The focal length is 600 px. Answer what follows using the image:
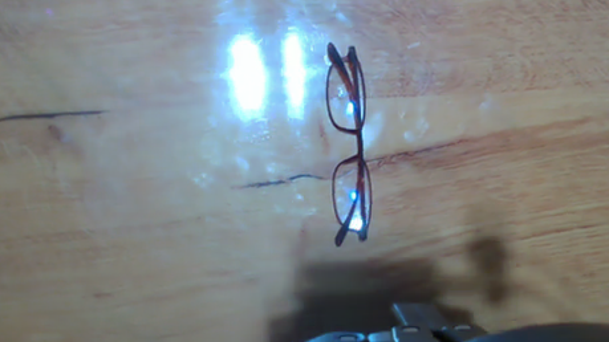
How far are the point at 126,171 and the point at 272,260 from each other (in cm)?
11.9

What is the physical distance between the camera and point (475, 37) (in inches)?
16.54

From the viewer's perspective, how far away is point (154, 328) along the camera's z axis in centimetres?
42.3

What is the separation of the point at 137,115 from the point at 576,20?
0.313 meters

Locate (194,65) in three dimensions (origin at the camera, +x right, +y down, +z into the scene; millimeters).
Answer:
(-76, -73, 418)

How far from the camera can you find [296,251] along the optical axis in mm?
423

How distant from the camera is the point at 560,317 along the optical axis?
0.426 meters

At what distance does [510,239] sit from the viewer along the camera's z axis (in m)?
0.424

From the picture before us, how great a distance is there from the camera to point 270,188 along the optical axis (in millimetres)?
421

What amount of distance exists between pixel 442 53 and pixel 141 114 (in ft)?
0.702

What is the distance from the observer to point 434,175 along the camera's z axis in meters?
0.422

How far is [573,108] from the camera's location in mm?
422

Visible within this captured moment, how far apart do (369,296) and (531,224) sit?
125mm

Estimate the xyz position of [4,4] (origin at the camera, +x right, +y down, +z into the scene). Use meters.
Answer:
(-0.204, -0.113, 0.416)

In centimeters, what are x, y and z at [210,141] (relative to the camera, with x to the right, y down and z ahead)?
(-6.6, -2.1, 42.0)

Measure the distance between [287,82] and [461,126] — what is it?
0.126 metres

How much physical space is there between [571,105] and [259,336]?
0.274m

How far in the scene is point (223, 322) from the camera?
424 millimetres
